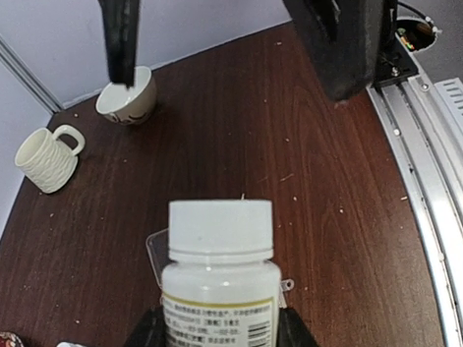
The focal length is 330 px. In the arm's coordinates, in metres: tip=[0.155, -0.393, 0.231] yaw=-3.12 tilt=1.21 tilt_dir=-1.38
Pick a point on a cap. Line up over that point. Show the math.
Cap: at (229, 229)
Going straight down, the gripper lands at: (221, 325)
Error right in the image ≈ 0.016 m
Error up in the image ≈ 0.015 m
Image right, in the arm's axes = (cos(yaw), sin(yaw)) = (cos(-3.12), sin(-3.12)) = (-1.000, -0.022)
Image up, in the arm's axes = (-sin(yaw), cos(yaw)) = (0.022, -1.000)
Move = error right × image right + error up × image up = 0.016 × (-1.000, -0.022) + 0.015 × (0.022, -1.000) = (-0.016, -0.015) m
New position = tip + move = (0.155, -0.393) + (-0.016, -0.015) = (0.139, -0.408) m
Length of the move = √((-0.016)² + (-0.015)²) = 0.022 m
Lined up to begin with (within 0.02 m)? 0.022 ≥ 0.02, so no
